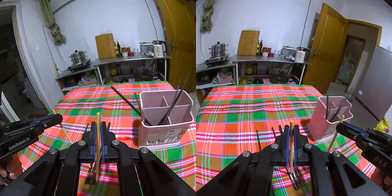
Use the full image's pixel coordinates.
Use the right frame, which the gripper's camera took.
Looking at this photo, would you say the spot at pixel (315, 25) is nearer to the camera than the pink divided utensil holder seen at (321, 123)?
no
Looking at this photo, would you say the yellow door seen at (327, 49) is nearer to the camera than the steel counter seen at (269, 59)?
no
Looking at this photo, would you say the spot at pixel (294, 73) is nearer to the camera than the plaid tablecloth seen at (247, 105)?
no
